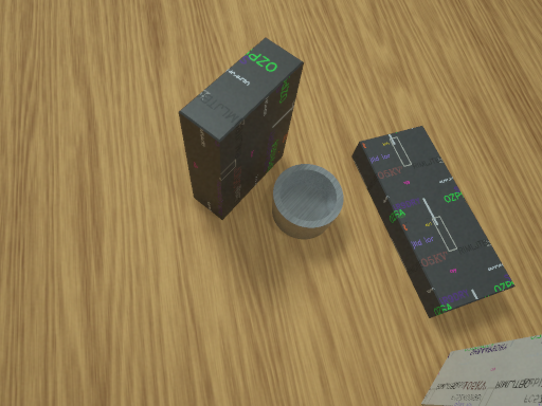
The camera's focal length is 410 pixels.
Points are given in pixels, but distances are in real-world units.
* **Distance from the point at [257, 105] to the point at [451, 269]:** 0.153 m
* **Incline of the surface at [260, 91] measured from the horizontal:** 1°
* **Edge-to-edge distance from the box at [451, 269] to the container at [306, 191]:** 0.028 m
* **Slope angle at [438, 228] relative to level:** 0°
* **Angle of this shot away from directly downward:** 25°
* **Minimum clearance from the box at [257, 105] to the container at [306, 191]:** 0.014 m
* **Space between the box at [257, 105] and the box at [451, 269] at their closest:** 0.051 m
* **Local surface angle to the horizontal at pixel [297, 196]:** 0°
